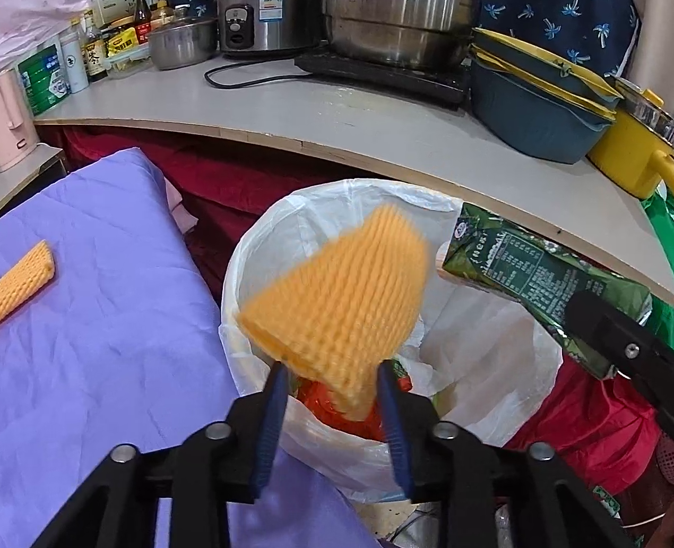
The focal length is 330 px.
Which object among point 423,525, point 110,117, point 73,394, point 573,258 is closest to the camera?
point 573,258

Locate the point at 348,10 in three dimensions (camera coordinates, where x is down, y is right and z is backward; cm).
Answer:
(-39.3, 1.9, -37.0)

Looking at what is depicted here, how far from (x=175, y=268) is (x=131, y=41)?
934mm

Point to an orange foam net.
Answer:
[341,300]

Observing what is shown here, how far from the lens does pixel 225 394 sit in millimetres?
188

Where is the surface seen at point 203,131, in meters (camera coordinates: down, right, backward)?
(-0.181, -0.168, -0.361)

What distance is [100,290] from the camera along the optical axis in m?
0.228

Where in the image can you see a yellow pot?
(644, 152)

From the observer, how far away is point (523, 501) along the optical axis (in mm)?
53

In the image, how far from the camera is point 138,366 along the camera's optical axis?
19.1cm

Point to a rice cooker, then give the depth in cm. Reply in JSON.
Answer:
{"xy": [267, 14], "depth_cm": 49.9}

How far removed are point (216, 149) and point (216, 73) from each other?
193mm

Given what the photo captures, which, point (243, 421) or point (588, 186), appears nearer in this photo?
point (243, 421)

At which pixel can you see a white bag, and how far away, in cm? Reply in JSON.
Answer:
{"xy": [490, 364], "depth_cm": 26.2}

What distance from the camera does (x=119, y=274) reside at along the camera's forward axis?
0.791 feet

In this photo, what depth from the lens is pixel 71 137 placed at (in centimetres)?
52.5

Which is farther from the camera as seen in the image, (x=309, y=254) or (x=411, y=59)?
(x=411, y=59)

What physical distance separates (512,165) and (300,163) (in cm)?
29.4

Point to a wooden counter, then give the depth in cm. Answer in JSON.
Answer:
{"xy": [383, 125], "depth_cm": 36.4}

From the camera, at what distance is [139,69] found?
2.053ft

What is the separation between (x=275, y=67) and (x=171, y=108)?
0.793 ft

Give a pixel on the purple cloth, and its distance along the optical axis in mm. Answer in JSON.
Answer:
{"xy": [65, 391], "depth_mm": 166}

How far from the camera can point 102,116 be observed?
0.421 m
